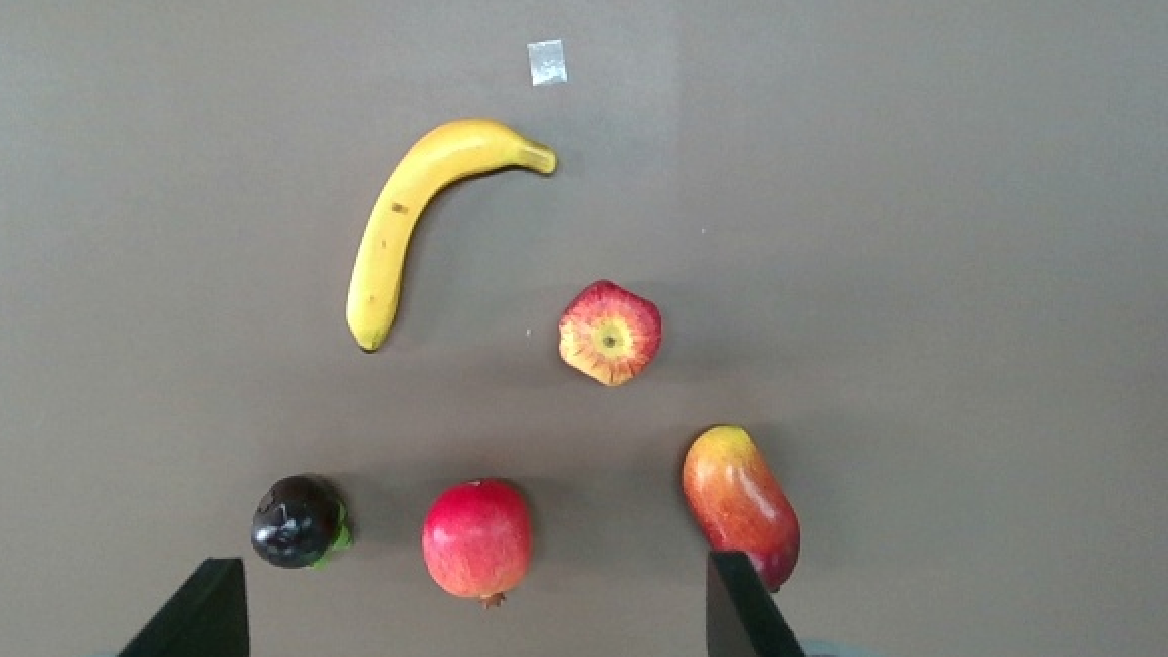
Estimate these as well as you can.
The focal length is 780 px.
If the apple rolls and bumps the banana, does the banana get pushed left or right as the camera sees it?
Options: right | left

left

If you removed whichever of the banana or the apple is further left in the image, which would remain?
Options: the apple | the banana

the apple

